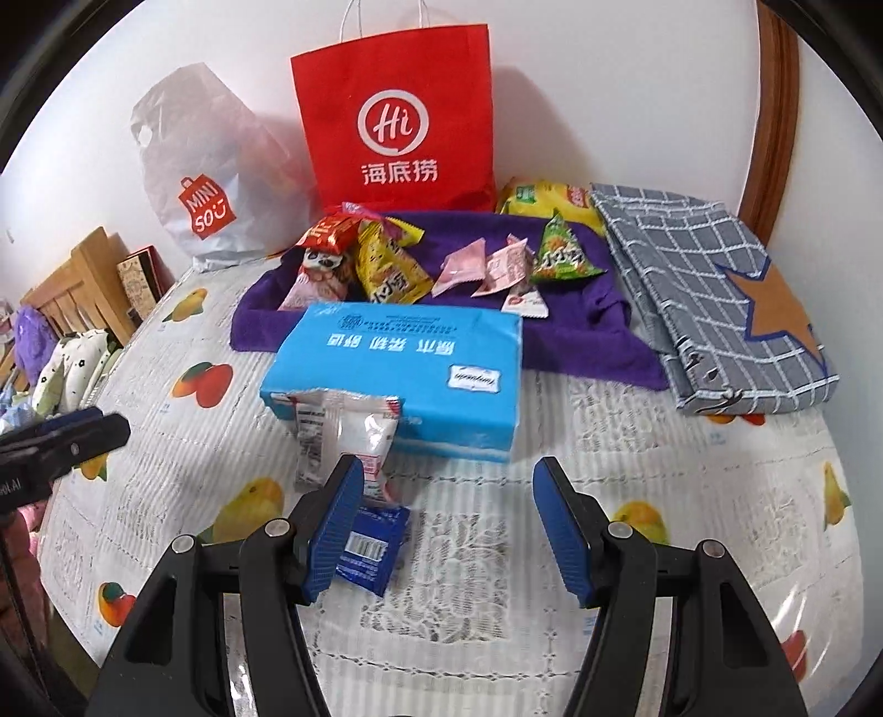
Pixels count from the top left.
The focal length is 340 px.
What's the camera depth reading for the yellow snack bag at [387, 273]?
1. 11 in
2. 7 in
1
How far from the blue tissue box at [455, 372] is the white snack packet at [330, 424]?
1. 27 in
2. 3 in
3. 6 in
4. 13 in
2
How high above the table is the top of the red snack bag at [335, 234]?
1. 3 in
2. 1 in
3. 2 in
1
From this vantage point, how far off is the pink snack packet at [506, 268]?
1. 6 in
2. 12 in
2
